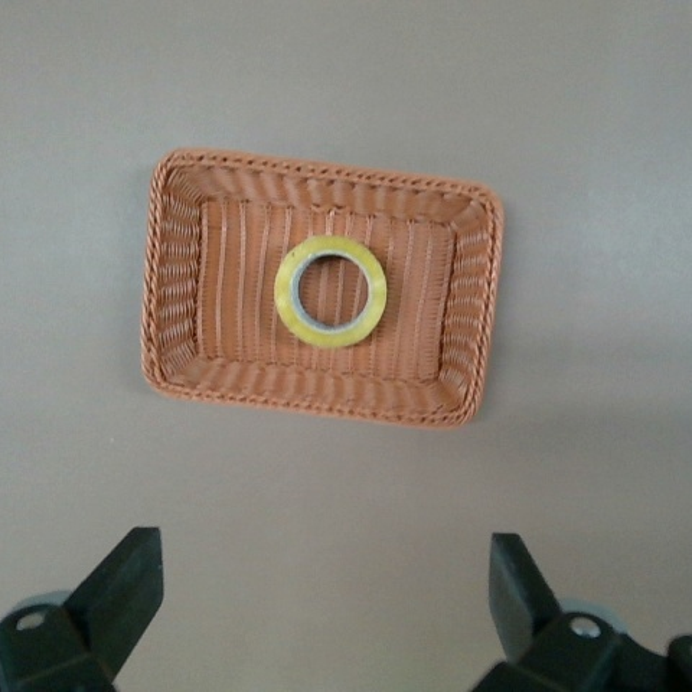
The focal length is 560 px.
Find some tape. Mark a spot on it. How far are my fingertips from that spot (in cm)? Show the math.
Where the fingertips would meet: pixel (327, 563), depth ≈ 16.4 cm
Tape: pixel (320, 335), depth ≈ 56.4 cm
Forward = object depth - fingertip depth = 56.4 - 16.4 = 40.0 cm
Right of the fingertips ≈ -3.1 cm
Down from the fingertips ≈ -7.9 cm
Distance = √(forward² + right² + down²) = √(40.0² + (-3.1)² + (-7.9)²) = 40.9 cm
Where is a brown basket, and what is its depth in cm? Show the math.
Location: (228, 209)
Edge pixels: (146, 267), (494, 308)
Size in pixels = √((494 - 146)² + (308 - 267)²) = 350 px
True size ≈ 34.5 cm
Depth = focal length × true size / size in pixels = 560 × 34.5 / 350 = 55.2 cm
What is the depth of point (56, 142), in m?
0.59
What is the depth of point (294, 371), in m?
0.61
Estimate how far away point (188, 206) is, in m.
0.58
